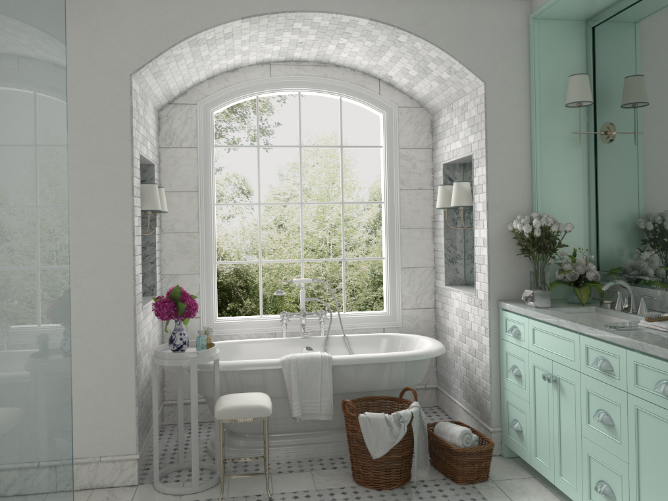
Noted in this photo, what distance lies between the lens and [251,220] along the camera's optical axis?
10.3 meters

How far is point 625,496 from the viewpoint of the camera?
2.94 meters

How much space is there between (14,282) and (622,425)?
9.21 ft

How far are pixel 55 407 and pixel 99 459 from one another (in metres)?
1.62

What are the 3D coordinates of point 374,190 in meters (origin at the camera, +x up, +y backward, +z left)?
(1.09, -10.58, -0.74)

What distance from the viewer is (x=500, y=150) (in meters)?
4.28

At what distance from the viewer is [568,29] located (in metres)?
4.27

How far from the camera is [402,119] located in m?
5.39

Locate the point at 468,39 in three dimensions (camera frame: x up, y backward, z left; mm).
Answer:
(1550, -4214, -990)

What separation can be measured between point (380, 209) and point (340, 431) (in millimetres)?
6499

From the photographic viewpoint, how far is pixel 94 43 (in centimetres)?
382

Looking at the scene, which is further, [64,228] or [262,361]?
[262,361]

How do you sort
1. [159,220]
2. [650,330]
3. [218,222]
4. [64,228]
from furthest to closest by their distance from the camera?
[218,222]
[159,220]
[650,330]
[64,228]

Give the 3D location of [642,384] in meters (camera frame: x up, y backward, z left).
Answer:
(-0.63, -2.79, -1.46)

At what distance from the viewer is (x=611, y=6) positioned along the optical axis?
156 inches

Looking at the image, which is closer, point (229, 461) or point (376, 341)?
point (229, 461)

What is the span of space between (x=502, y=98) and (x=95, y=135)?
2.88 metres

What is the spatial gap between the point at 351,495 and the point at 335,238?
6960 millimetres

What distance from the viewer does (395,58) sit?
4.70 meters

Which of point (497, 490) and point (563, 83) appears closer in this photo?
point (497, 490)

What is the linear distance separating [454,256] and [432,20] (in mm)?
2058

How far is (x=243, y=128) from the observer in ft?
33.4

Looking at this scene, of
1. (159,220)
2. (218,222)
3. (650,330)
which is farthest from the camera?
(218,222)
